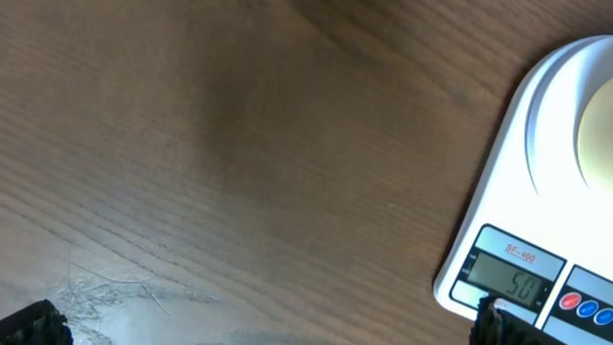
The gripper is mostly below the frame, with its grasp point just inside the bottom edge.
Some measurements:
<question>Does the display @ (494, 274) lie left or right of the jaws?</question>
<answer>right</answer>
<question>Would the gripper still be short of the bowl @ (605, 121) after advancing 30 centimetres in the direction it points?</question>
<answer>no</answer>
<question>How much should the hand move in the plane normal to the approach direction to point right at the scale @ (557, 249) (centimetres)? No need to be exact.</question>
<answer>The sideways and vertical offset from the gripper's axis to the scale @ (557, 249) is 19 centimetres to the right and 9 centimetres down.</answer>
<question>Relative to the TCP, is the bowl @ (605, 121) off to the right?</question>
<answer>yes</answer>
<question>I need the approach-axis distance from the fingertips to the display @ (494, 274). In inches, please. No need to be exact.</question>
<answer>Close to 6 inches.</answer>
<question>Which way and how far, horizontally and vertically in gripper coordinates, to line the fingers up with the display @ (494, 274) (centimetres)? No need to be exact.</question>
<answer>The sideways and vertical offset from the gripper's axis to the display @ (494, 274) is 14 centimetres to the right and 11 centimetres down.</answer>
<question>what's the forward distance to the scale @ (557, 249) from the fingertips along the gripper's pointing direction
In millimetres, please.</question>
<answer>167 millimetres more.</answer>
